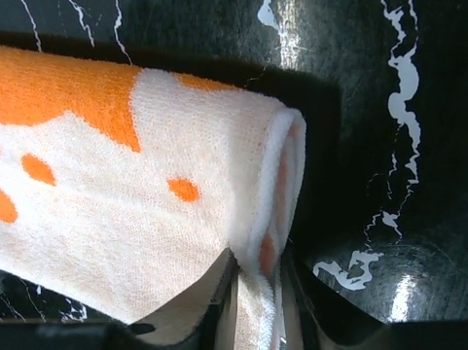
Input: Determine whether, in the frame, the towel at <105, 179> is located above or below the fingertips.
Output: above
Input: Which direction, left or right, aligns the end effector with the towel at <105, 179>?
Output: left
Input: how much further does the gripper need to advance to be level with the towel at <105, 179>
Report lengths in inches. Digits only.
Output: 0.8
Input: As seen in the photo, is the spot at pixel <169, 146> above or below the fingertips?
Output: above
